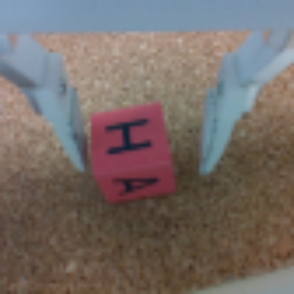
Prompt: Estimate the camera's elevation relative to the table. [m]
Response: 0.174

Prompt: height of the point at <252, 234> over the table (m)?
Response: 0.000

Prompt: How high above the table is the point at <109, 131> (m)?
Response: 0.035

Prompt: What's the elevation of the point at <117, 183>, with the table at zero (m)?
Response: 0.023

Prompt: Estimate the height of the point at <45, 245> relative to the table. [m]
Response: 0.000

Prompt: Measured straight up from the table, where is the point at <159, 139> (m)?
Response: 0.034

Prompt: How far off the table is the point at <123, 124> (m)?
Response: 0.035

